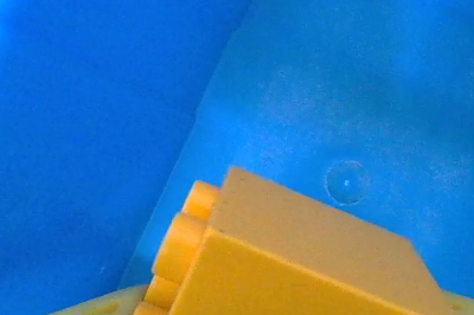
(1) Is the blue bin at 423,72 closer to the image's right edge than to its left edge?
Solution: yes
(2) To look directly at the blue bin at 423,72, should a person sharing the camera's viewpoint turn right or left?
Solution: right
